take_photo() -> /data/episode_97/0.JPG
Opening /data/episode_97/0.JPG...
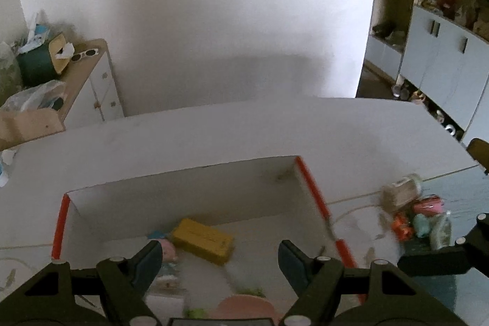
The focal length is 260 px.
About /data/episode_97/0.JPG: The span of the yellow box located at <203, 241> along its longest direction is three inches.
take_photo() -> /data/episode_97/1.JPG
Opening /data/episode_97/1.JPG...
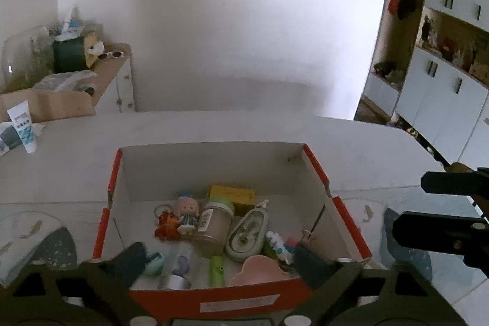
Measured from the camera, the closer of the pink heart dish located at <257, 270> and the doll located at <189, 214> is the pink heart dish.
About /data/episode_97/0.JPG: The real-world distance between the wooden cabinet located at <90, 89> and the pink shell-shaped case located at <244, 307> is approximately thirty-one inches.
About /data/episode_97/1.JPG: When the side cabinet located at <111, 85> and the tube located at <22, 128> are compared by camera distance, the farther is the side cabinet.
